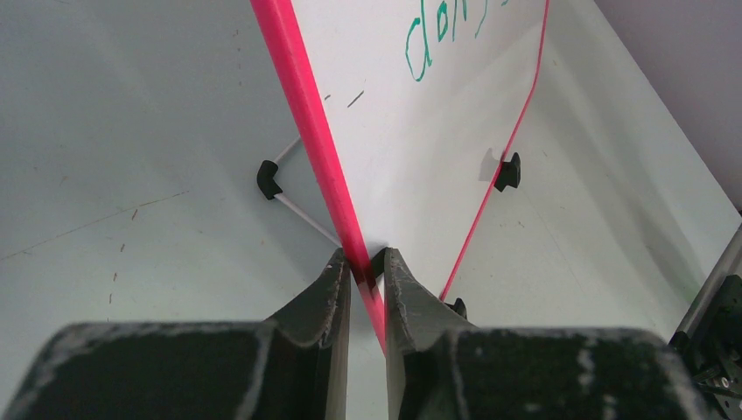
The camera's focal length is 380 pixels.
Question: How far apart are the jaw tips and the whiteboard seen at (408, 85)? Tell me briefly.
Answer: It measures 68 mm.

